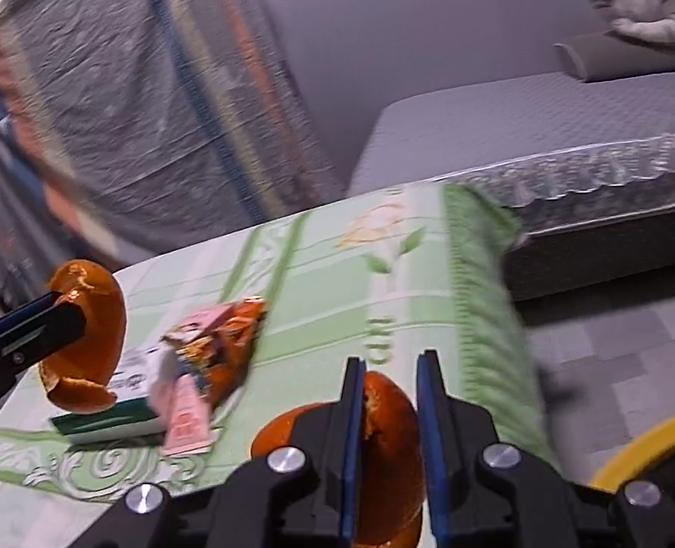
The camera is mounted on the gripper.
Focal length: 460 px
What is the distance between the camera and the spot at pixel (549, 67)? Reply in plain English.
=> Seen from the camera, the spot at pixel (549, 67) lies at a depth of 1642 mm.
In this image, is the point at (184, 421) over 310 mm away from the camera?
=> yes
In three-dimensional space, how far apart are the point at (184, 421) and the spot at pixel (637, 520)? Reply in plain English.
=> Straight-line distance, the point at (184, 421) to the spot at pixel (637, 520): 407 mm.
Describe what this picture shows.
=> A gripper holds something orange over a table with a patterned cloth, where a box and some wrappers lie, with a bed in the background.
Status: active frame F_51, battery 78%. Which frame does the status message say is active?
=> F_51
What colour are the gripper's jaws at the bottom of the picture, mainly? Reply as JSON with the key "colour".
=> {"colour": "black"}
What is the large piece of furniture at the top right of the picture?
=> It is a bed.
